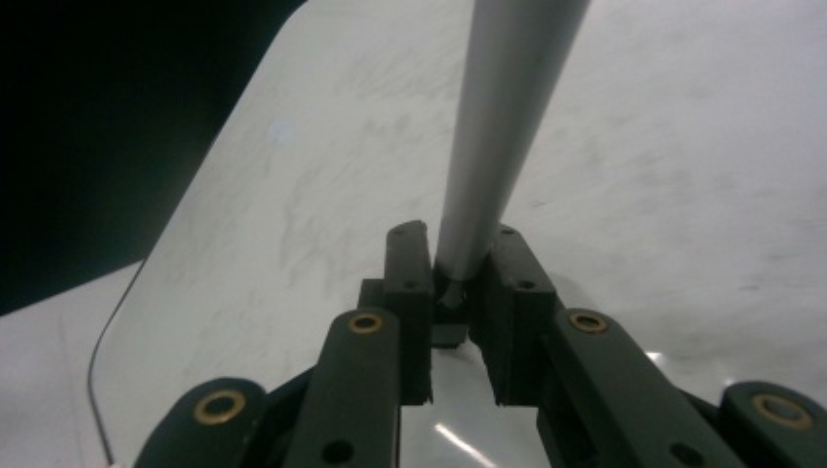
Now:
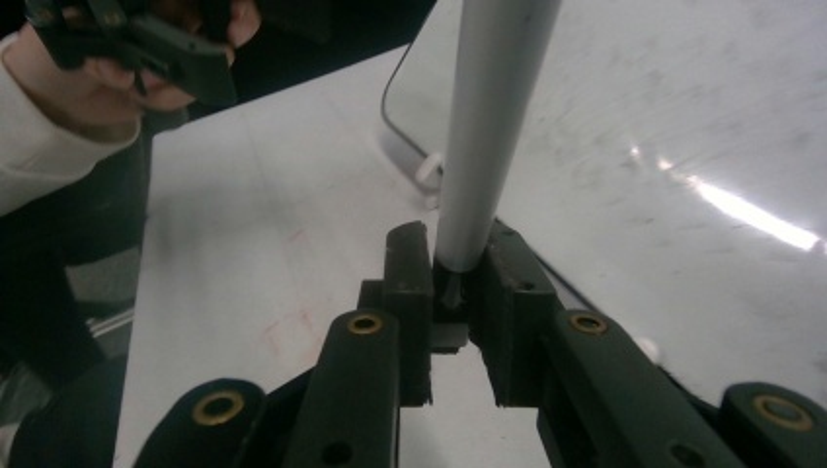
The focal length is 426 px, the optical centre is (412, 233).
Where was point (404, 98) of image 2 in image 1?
[111, 362]
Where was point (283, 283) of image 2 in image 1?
out of view
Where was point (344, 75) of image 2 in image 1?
[97, 289]
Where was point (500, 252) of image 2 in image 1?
on the gripper
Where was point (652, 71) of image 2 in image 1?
hidden
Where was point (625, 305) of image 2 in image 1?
out of view
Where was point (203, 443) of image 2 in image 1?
on the gripper
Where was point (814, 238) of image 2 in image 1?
out of view
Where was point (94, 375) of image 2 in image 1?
out of view
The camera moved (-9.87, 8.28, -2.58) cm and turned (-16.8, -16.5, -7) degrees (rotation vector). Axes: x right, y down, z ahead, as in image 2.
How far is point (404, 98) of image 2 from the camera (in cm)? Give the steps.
In image 1: (111, 362)
Lens distortion: small
Without the rotation = (111, 362) rotated by (16.8, 16.5, 7) degrees = (270, 200)
Parallax in x = 270 - 404 = -134 px
Pixels from centre = 270 - 412 = -142 px
Depth = (focal length · move right - pixels from centre · move ahead) / parallax = (426 · (-9.87) - (-142) · (-2.58)) / (-134) = (-4204.62 - 366.36) / (-134) = -4570.98 / (-134) = 34.1 cm
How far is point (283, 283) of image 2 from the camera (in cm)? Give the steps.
In image 1: out of view, so can't triangulate
Depth by eye ≈ 27.6 cm
